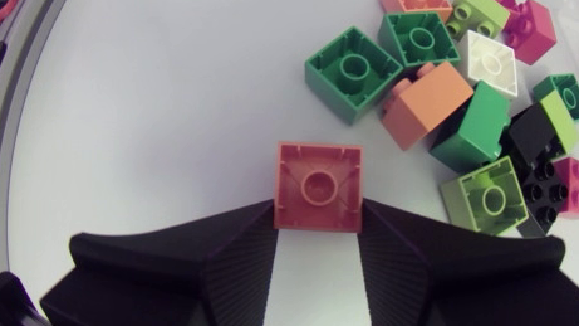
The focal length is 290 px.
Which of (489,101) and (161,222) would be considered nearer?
(489,101)

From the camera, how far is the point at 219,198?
0.131 metres

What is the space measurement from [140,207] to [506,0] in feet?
0.836

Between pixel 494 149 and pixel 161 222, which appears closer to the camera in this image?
pixel 494 149

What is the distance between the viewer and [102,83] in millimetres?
151

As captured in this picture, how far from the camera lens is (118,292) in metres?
0.041

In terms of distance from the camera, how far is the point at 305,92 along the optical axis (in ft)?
0.456

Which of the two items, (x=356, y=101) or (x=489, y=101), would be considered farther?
(x=356, y=101)

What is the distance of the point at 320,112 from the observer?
5.36 inches

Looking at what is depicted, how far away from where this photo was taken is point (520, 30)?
0.120 meters

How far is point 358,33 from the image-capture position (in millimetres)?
119

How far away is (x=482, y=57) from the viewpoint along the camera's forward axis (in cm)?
11.4

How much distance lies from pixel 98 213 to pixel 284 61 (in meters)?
0.134

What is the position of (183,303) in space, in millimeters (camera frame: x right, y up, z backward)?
(-18, -24, -41)

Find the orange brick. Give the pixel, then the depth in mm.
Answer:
[317,184], 96 mm

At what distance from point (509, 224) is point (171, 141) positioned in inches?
6.52

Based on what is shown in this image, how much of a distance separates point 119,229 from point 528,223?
20.8 centimetres

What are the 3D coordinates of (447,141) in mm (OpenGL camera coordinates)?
(66, 8, -107)
